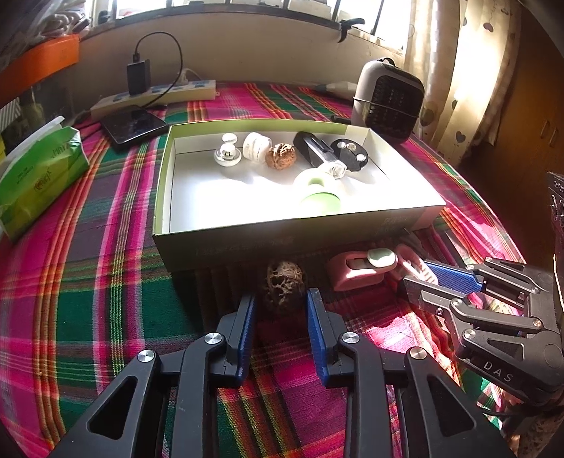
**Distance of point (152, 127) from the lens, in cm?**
About 23.7 cm.

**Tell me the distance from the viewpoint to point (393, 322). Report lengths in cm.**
About 13.0 cm.

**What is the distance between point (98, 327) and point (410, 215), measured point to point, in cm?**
About 24.1 cm.

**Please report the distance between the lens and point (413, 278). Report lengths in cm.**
About 13.4 cm.

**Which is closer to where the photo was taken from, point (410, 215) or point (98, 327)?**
Point (98, 327).

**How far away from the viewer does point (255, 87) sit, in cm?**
About 44.1 cm.

